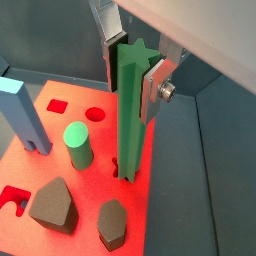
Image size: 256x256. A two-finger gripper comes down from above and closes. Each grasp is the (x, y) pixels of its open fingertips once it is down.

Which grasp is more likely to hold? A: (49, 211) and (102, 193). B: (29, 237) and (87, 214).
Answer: B

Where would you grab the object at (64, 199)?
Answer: [[36, 241], [78, 185]]

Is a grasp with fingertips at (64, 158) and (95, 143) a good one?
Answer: Yes

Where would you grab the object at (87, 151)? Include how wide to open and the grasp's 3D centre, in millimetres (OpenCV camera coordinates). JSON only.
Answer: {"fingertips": [[61, 159], [97, 141]], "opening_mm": 54, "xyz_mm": [-67, 25, 231]}

